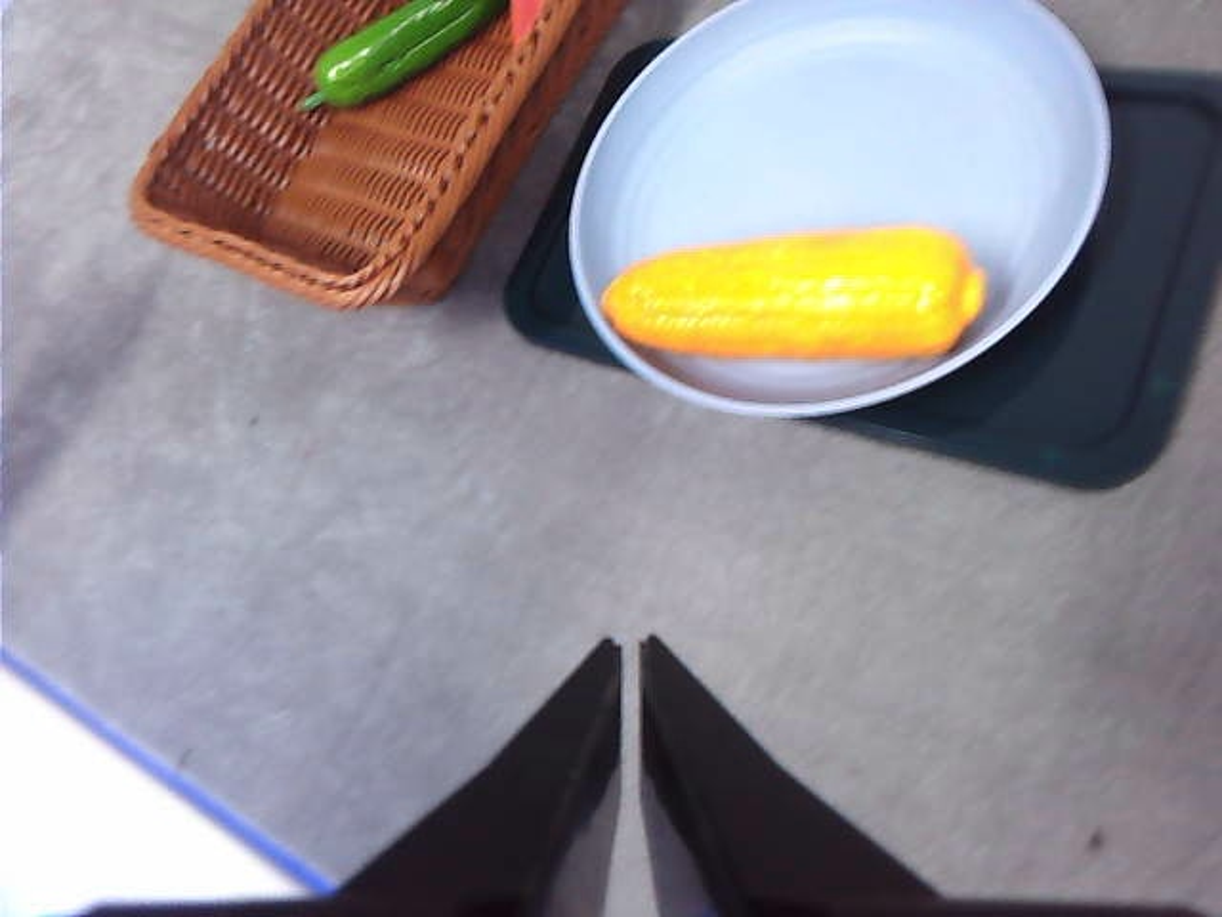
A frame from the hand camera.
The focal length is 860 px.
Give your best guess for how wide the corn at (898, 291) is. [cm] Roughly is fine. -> Approx. 4 cm.
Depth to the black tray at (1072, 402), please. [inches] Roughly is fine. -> Approx. 12 in.
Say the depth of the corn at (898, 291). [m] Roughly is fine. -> Approx. 0.28 m.
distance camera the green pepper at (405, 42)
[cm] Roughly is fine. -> Approx. 46 cm.
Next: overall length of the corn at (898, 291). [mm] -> Approx. 136 mm.
